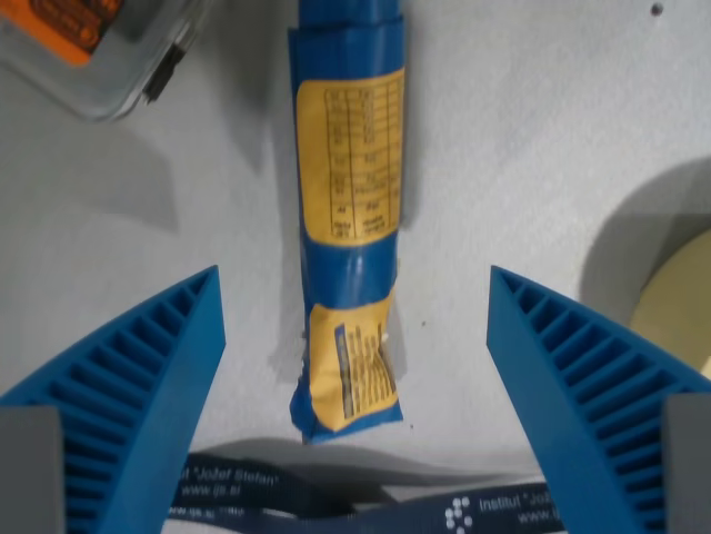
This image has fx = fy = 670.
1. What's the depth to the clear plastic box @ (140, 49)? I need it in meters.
Estimated at 0.191 m.
